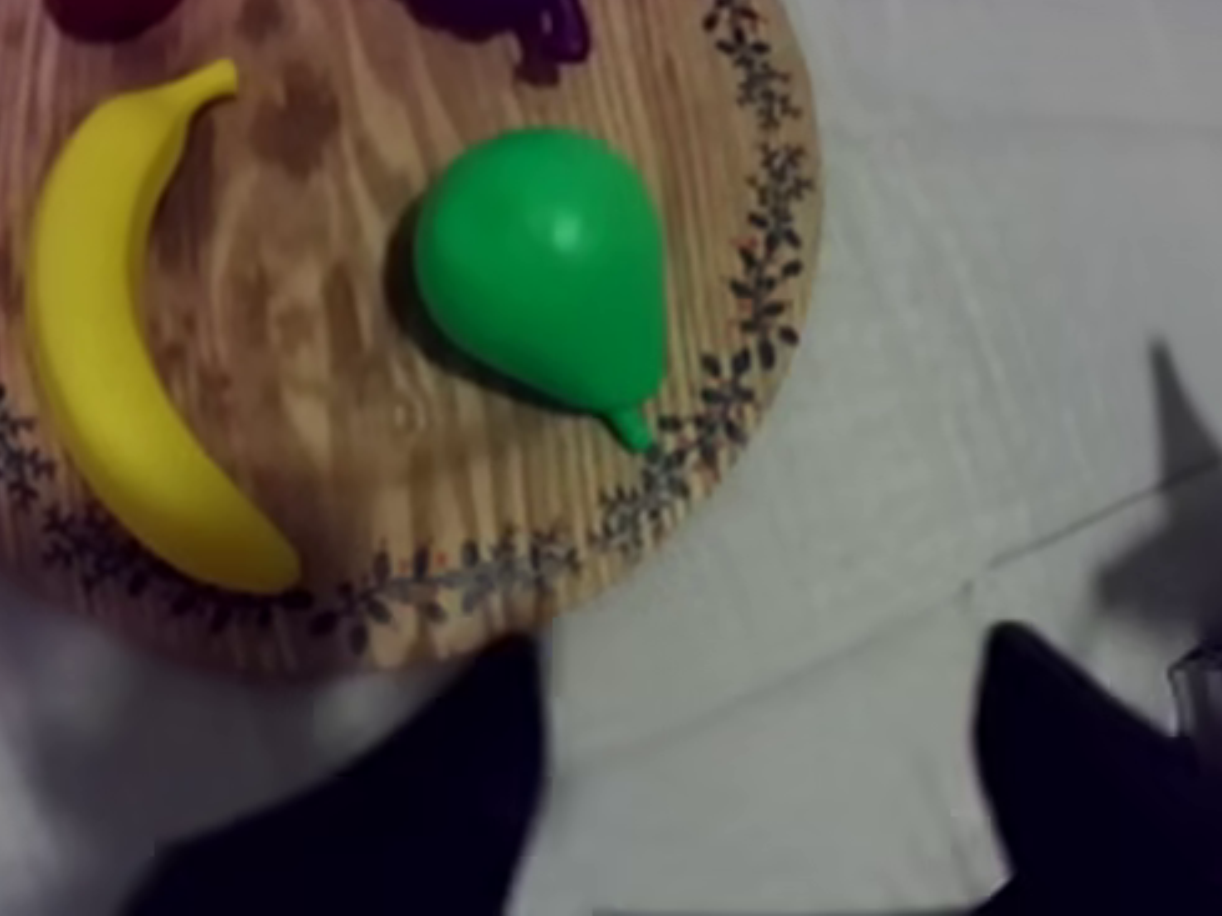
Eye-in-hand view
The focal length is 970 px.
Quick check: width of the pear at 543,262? Just about 2.7 in.
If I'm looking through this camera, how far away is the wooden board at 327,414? Looks like 10.4 in.
